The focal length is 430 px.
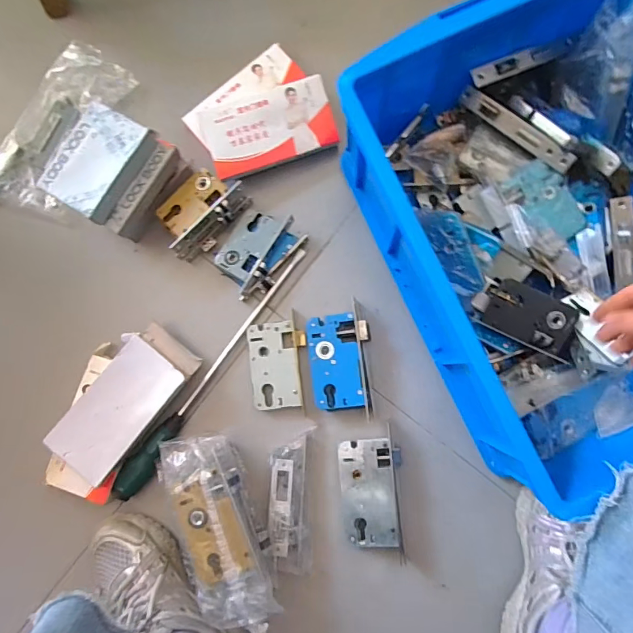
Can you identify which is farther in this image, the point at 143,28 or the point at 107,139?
the point at 143,28

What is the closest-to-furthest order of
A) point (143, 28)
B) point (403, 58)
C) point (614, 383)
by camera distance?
1. point (403, 58)
2. point (614, 383)
3. point (143, 28)

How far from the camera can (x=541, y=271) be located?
52.3 centimetres

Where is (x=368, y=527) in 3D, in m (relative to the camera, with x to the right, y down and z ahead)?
(0.063, 0.253, 0.520)

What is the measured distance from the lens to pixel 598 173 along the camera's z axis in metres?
0.531

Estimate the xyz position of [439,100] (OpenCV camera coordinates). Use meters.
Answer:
(0.160, -0.281, 0.563)

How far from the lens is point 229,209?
1.881 feet

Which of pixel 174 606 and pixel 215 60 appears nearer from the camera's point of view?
pixel 174 606

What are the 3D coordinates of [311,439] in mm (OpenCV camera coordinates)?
(-6, 158, 557)

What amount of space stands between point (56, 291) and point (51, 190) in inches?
26.27

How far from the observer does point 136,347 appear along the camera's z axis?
0.546 meters

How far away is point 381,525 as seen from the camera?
518mm

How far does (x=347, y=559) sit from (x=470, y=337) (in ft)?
1.098

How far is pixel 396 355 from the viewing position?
23.03 inches

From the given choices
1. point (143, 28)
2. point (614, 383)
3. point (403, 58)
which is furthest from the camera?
point (143, 28)

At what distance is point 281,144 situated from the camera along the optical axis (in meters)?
0.582

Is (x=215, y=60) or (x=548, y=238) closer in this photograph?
(x=548, y=238)

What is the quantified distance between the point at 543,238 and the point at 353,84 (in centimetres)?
28.1

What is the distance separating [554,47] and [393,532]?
619 millimetres

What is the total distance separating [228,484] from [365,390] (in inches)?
7.77

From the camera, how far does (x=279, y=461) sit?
0.549m

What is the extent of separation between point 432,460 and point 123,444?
1.276 feet

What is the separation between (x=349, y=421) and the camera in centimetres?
56.2
